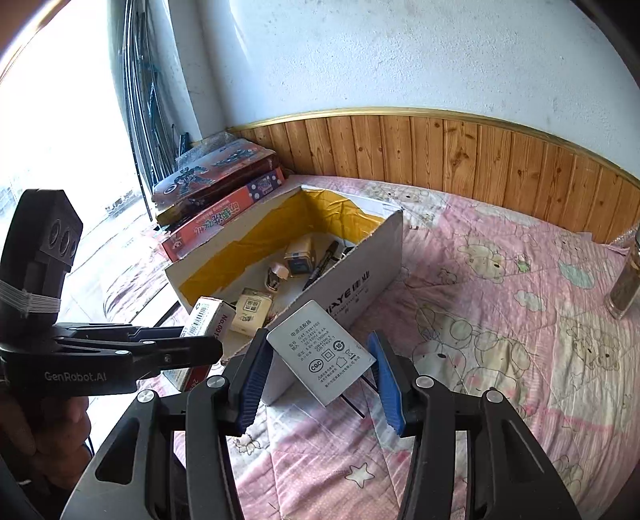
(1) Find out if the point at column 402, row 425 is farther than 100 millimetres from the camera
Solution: no
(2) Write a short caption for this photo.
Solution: A black gripper holds a small white box above an open carton on a bed.
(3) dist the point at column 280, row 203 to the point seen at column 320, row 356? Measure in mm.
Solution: 392 millimetres
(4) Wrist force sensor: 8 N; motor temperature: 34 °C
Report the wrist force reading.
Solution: The wrist force reading is 8 N.
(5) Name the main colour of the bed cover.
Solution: The bed cover is mainly pink.
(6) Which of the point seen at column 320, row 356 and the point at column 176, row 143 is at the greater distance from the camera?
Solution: the point at column 176, row 143
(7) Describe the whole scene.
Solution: A black gripper with blue pads is holding a white printed box over an open carton of small items on a bed. Some boxes are stacked behind the carton, next to a bright window. The bed has a patterned pink cover, with wood panelling and a pale wall behind it.
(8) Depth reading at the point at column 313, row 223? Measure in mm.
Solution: 504 millimetres
